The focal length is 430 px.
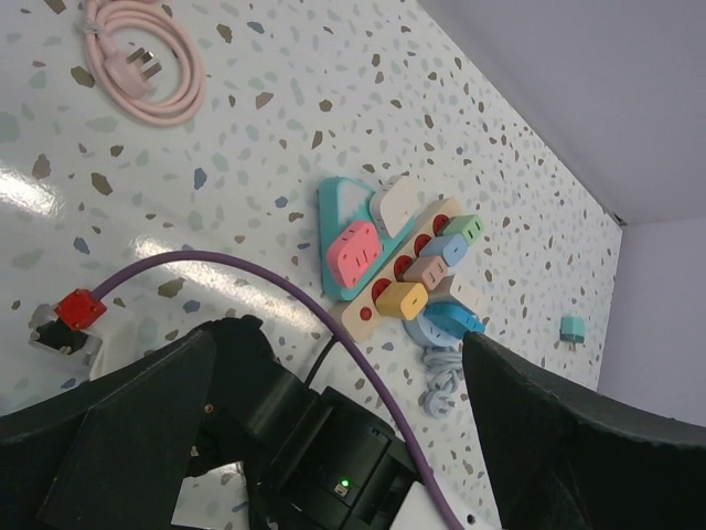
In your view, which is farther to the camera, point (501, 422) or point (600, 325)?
point (600, 325)

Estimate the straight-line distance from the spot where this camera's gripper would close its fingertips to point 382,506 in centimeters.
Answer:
16.2

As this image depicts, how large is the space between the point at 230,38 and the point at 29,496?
475 mm

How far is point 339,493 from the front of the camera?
24.8 centimetres

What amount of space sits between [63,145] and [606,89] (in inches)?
29.10

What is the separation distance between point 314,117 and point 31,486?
48.2 cm

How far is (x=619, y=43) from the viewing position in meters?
0.60

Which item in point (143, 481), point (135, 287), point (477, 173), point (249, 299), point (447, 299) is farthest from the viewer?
point (477, 173)

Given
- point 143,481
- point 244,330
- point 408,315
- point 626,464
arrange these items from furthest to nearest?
point 408,315
point 244,330
point 143,481
point 626,464

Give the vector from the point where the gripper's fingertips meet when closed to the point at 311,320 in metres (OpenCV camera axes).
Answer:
(-0.046, 0.034, 0.334)

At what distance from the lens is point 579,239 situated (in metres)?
0.85

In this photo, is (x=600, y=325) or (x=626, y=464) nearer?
(x=626, y=464)

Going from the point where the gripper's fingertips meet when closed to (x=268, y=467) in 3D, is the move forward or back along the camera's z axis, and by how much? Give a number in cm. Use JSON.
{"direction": "forward", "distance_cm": 10.8}

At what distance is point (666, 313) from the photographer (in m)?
0.86

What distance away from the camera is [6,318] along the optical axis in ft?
1.07

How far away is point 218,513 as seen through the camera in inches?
16.19

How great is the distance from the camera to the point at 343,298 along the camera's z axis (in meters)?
0.47

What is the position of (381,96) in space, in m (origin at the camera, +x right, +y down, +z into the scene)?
(0.028, -0.225, 0.561)

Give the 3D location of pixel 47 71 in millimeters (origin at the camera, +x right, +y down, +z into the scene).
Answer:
(-256, -162, 348)

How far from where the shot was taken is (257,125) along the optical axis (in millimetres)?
455

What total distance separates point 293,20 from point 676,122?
0.63 m

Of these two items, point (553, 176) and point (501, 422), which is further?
point (553, 176)

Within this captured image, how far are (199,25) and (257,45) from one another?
62 millimetres

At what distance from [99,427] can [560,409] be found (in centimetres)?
8.8

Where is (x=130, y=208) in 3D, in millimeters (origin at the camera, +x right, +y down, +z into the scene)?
(-204, -54, 380)

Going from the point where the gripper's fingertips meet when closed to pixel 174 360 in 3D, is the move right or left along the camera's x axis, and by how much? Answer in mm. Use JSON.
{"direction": "left", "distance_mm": 42}

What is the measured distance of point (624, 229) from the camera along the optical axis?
3.282 ft
